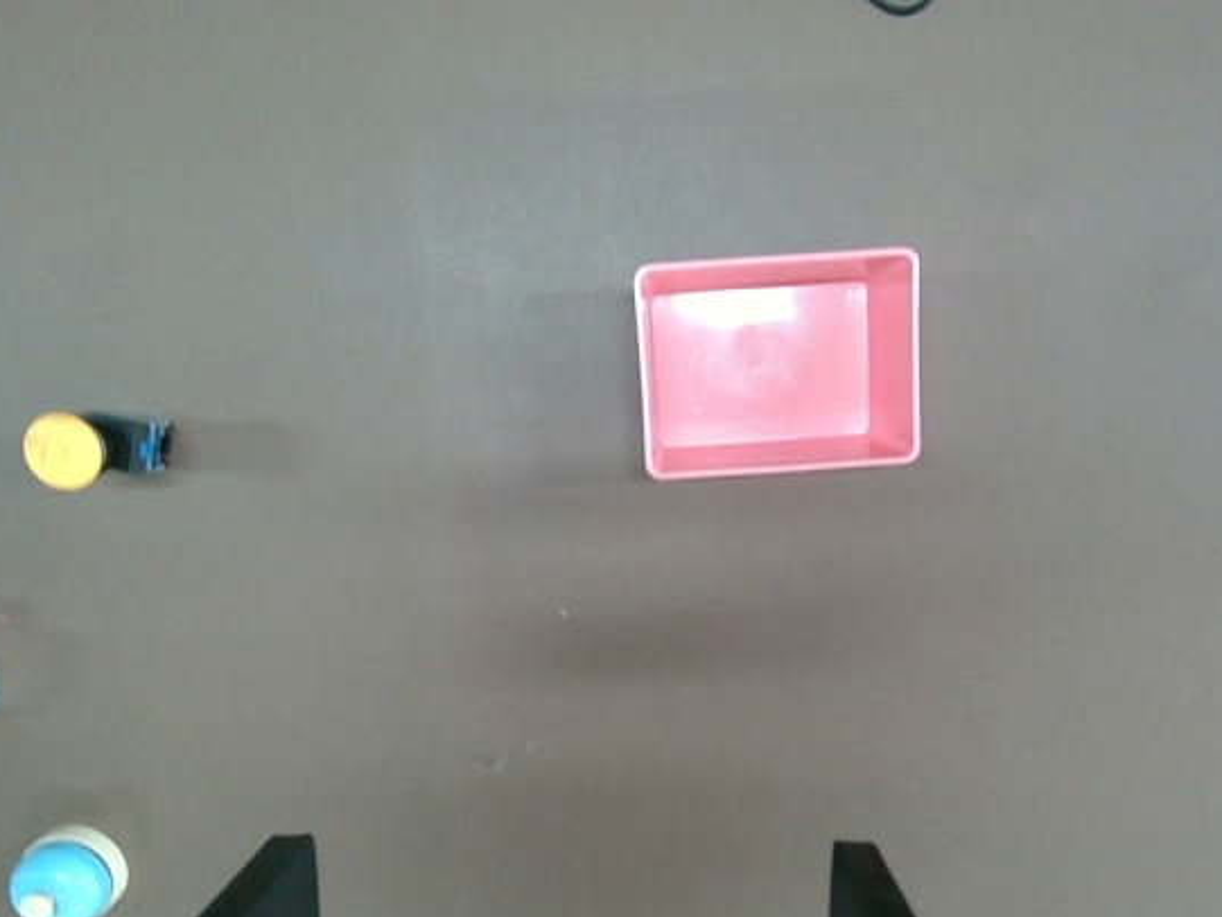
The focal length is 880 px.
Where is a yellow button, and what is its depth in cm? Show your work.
Location: (64, 452)
Opposite edges: (25, 451), (105, 451)
Apparent span = 105 - 25 = 80 px
Physical span ≈ 4.0 cm
Distance = focal length · physical span / apparent span = 880 · 4.0 / 80 = 44.0 cm
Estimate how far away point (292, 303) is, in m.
0.51
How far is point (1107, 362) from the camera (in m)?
0.52
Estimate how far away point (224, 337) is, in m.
0.51
